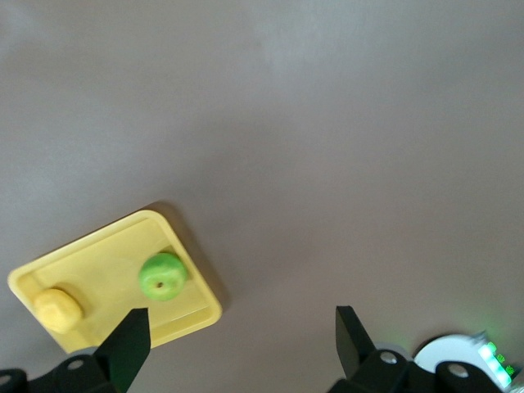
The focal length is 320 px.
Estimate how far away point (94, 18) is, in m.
0.47
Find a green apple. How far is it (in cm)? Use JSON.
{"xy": [162, 276], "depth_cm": 53.4}
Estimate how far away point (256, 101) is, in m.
0.51
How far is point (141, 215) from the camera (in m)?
0.54
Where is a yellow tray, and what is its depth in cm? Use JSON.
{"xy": [95, 269], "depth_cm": 60.4}
